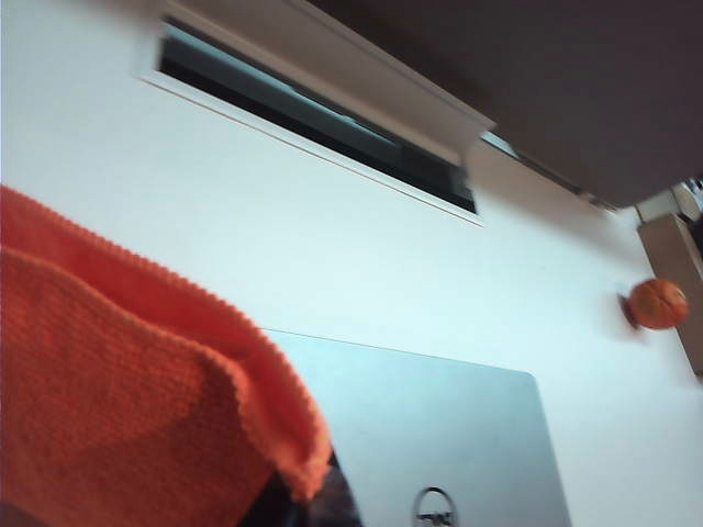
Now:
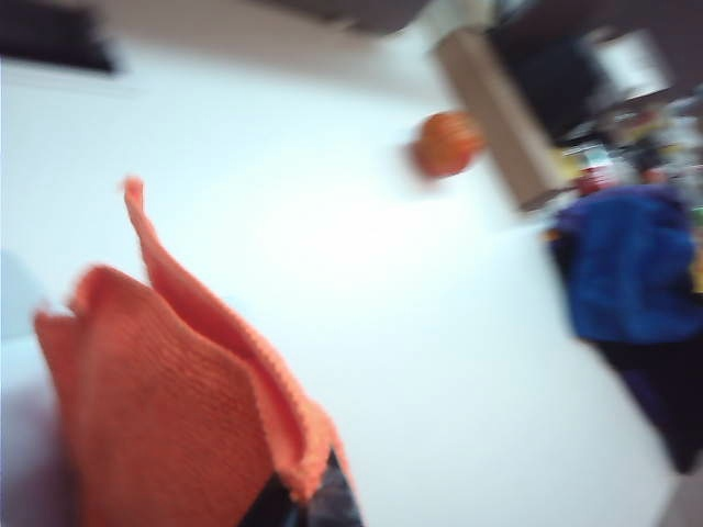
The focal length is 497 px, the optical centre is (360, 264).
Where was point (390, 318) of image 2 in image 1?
[610, 429]
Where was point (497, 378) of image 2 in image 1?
[681, 509]
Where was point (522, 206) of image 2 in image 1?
[696, 371]
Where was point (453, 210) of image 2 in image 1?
[649, 358]
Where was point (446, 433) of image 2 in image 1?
out of view
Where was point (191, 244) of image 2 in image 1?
[502, 331]
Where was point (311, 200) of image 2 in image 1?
[561, 321]
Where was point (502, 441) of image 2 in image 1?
out of view
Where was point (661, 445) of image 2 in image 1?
out of view
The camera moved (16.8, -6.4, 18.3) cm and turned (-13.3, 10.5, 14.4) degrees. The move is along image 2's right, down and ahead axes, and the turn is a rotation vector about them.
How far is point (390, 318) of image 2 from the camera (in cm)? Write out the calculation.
Same point in image 1: (610, 429)
Lens distortion: small
Corrected for the turn = (610, 429) rotated by (13.3, -10.5, -14.4) degrees = (514, 253)
Parallax in x = 514 - 390 = 124 px
Pixels from centre = 514 - 360 = 154 px
Depth = (focal length * move right - pixels from centre * move ahead) / parallax = (497 * 16.8 - 154 * 18.3) / 124 = (8349.6 - 2818.2) / 124 = 5531.4 / 124 = 44.6 cm
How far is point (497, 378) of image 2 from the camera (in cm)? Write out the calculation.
Same point in image 1: (681, 509)
Lens distortion: small
Corrected for the turn = (681, 509) rotated by (13.3, -10.5, -14.4) degrees = (579, 302)
Parallax in x = 579 - 497 = 82 px
Pixels from centre = 579 - 360 = 219 px
Depth = (focal length * move right - pixels from centre * move ahead) / parallax = (497 * 16.8 - 219 * 18.3) / 82 = (8349.6 - 4007.7) / 82 = 4341.9 / 82 = 52.9 cm
